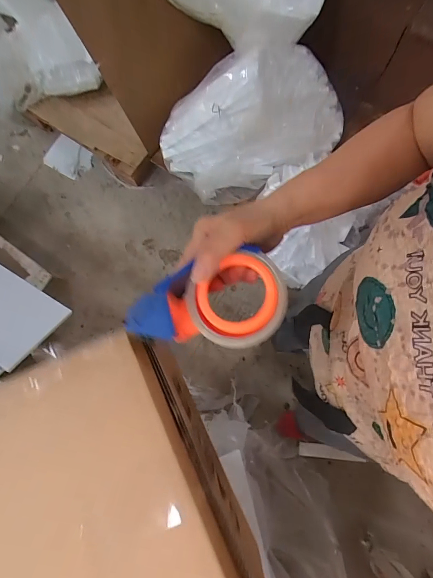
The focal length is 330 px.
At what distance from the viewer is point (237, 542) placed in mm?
309

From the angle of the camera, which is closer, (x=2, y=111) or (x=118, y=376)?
(x=118, y=376)

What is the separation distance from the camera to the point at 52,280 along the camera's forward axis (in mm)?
1253

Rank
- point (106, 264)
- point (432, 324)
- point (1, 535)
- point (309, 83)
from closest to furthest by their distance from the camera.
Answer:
point (432, 324) < point (1, 535) < point (309, 83) < point (106, 264)

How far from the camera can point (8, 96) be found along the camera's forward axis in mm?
1377

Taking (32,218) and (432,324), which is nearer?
(432,324)

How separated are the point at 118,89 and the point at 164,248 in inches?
23.01

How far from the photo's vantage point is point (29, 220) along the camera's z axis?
137.6cm

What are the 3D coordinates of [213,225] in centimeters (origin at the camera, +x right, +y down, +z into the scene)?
(-0.2, -6.1, 31.4)

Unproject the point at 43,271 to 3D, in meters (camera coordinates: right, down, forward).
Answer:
(-0.655, -0.065, 1.240)

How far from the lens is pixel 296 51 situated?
1068mm

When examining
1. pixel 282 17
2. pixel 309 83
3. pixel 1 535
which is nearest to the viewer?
pixel 1 535

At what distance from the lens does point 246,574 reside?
0.296m

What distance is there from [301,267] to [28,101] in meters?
1.326

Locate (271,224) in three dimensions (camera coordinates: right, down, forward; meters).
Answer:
(0.051, -0.060, 0.302)

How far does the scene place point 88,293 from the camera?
4.267ft

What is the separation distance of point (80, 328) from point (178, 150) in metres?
0.765

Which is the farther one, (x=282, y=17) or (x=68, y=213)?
(x=68, y=213)

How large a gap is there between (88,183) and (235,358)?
97.7cm

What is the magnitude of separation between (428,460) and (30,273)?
1331mm

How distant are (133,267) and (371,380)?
1.190 m

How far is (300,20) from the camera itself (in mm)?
1023

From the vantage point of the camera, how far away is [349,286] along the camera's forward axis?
370mm
